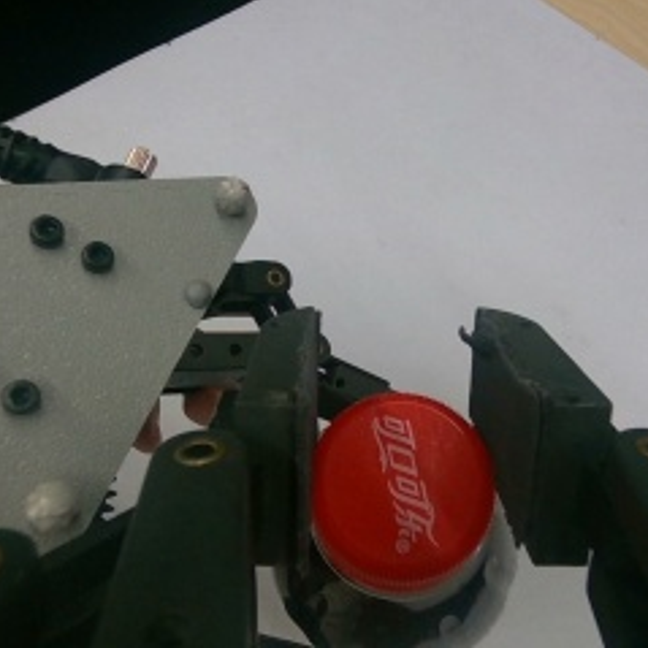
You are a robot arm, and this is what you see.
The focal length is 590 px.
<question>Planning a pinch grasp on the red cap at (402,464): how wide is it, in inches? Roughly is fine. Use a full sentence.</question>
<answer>The red cap at (402,464) has a width of 1 inch.</answer>
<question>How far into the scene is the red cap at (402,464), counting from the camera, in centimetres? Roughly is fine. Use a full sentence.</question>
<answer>The red cap at (402,464) is at a depth of 9 centimetres.</answer>
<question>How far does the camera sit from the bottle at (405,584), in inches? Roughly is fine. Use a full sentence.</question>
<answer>The camera sees the bottle at (405,584) at a depth of 4 inches.</answer>
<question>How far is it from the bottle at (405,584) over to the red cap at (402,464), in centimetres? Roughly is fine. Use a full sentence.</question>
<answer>The distance from the bottle at (405,584) to the red cap at (402,464) is 2 centimetres.</answer>
